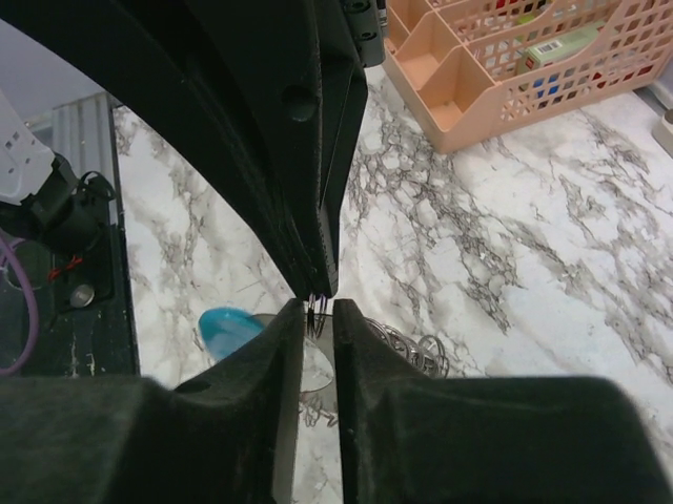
Can you tell how far point 469,330 is from the camera? A rough figure will do. 43 cm.
camera to point 534,42 longer than camera to point 441,296? Yes or no? Yes.
please estimate depth for point 617,19
A rough figure will do. 44 cm.
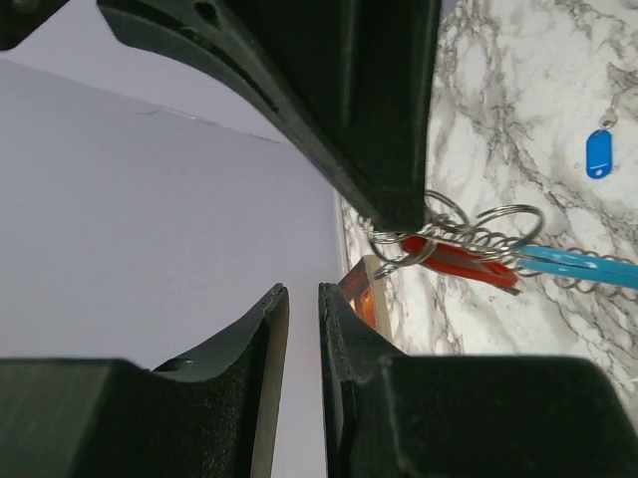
Can you tell how far point 609,146 is from the camera? A rough figure will do. 36 cm.
camera to point 595,347 longer than camera to point 582,435? Yes or no? Yes.
please estimate depth for point 493,202
A rough figure will do. 47 cm.
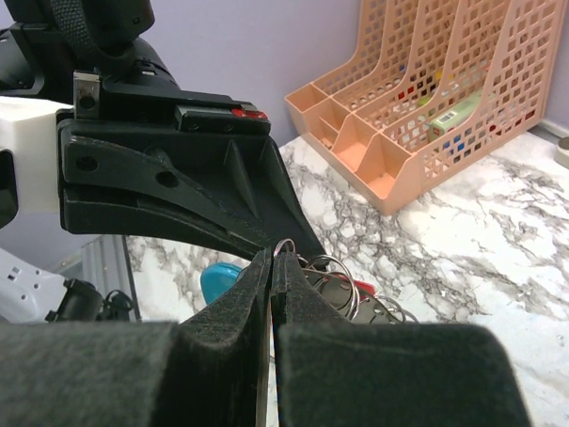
Can you tell how far point 338,314 is from the camera? A rough figure will do. 8 cm.
camera to point 537,40 longer than camera to point 36,264? Yes or no? No.
please estimate depth for point 3,259
A rough figure will do. 43 cm.
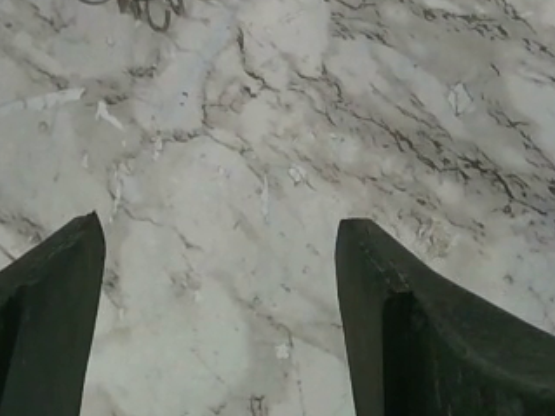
Can you tell how far point 124,127 is from the camera? A rough figure will do. 31 cm.
camera to point 404,117 longer than camera to point 79,195? Yes or no? No.
please estimate depth for point 166,20
A rough figure will do. 29 cm.
